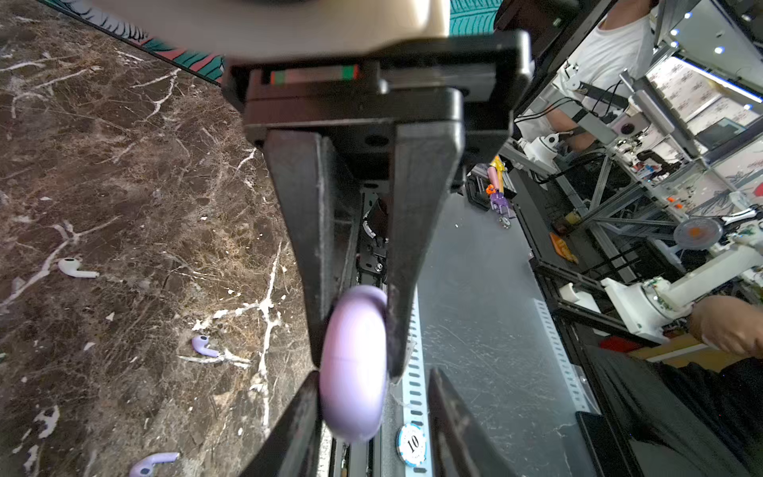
- Measuring x from the photo's centre, increasing to the right, is the pale lilac stemmed earbud at (200,345)'s horizontal error positive or negative?
- negative
- If the arm slides the white stemmed earbud at (71,268) to the left in the image, does that move it away from or toward the pale lilac stemmed earbud at (200,345)?
- away from
